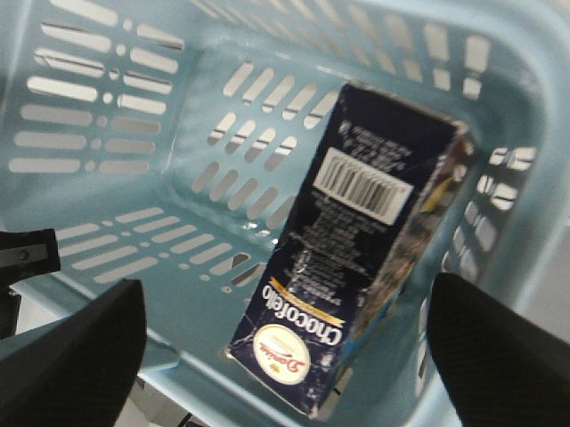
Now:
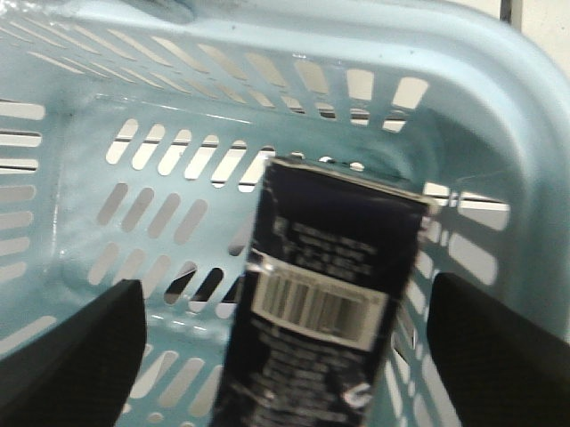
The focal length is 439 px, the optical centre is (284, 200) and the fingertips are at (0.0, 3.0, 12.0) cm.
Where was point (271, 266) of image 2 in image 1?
[332, 155]
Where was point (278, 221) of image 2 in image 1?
[344, 124]
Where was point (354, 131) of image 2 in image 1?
[439, 95]
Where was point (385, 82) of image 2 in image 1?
[457, 40]
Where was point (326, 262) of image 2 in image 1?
[372, 156]
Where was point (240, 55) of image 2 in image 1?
[344, 6]
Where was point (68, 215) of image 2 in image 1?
[185, 133]
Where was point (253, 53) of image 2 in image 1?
[353, 4]
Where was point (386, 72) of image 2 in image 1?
[454, 27]
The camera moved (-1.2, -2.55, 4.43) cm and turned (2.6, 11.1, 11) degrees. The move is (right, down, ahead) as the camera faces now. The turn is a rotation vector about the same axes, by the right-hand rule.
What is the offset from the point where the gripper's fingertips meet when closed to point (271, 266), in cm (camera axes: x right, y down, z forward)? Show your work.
Match in image 1: (332, 155)
Lens distortion: small
Without the rotation = (332, 155) rotated by (-2.6, -11.1, -11) degrees = (240, 175)
Disparity in y = 175 - 266 = -91 px
Pixels from centre = 175 - 200 = -25 px
Depth = (focal length * move down - pixels from centre * move ahead) / disparity = (439 * (-2.55) - (-25) * 4.43) / (-91) = (-1119.45 - (-110.75)) / (-91) = -1008.7 / (-91) = 11.1 cm
Right of the camera = (x - centre x) * depth / focal length = (271 - 284) * 11.1 / 439 = -0.3 cm
Down from the camera = (y - centre y) * depth / focal length = (266 - 200) * 11.1 / 439 = 1.7 cm
Offset = (right, down, depth) - fingertips = (-0.3, 1.7, 11.1) - (0.0, 3.0, 12.0) = (-0.3, -1.3, -0.9) cm
Between the fingers? maybe
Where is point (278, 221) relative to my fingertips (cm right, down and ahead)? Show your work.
Match in image 1: (344, 124)
Lens distortion: small
Without the rotation = (344, 124) rotated by (-2.6, -11.1, -11) degrees = (245, 143)
Disparity in y = 143 - 221 = -78 px
Pixels from centre = 143 - 200 = -57 px
Depth = (focal length * move down - pixels from centre * move ahead) / disparity = (439 * (-2.55) - (-57) * 4.43) / (-78) = (-1119.45 - (-252.51)) / (-78) = -866.94 / (-78) = 11.1 cm
Right of the camera = (x - centre x) * depth / focal length = (278 - 284) * 11.1 / 439 = -0.2 cm
Down from the camera = (y - centre y) * depth / focal length = (221 - 200) * 11.1 / 439 = 0.5 cm
Offset = (right, down, depth) - fingertips = (-0.2, 0.5, 11.1) - (0.0, 3.0, 12.0) = (-0.2, -2.5, -0.9) cm
Between the fingers? no
